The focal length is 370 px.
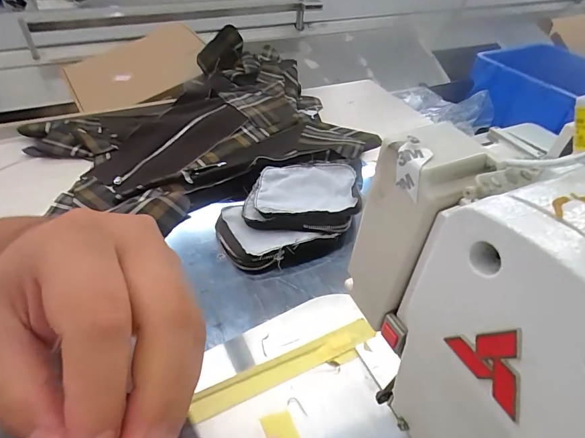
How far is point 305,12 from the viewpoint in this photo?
1180mm

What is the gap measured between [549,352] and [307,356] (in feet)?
0.866

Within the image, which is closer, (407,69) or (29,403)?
(29,403)

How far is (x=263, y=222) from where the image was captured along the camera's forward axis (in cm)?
47.3

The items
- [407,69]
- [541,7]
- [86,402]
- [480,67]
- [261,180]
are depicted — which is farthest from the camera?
[541,7]

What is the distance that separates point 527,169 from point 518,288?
0.236 feet

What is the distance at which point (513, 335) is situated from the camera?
0.462ft

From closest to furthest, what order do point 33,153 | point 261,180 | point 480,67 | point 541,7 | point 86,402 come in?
point 86,402 < point 261,180 < point 33,153 < point 480,67 < point 541,7

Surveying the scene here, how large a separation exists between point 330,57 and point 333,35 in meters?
0.083

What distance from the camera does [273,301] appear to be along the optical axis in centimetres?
41.5

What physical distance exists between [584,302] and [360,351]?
0.909 ft

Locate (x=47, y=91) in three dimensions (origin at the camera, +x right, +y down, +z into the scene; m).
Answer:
(-0.650, -0.340, 0.984)

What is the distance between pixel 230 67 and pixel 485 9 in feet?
4.176

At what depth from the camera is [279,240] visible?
45.1 cm

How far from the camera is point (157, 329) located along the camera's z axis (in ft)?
0.432

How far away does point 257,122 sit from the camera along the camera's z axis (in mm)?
683

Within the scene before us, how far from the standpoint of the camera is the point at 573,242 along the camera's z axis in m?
0.127

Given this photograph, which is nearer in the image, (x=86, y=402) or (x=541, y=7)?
(x=86, y=402)

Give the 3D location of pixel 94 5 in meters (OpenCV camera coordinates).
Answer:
(-0.790, -0.853, 1.476)

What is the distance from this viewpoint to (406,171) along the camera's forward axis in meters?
0.180

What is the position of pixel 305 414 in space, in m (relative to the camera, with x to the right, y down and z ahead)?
(0.011, 0.169, 0.325)

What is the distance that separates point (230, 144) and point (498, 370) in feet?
1.832

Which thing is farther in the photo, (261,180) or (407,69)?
(407,69)
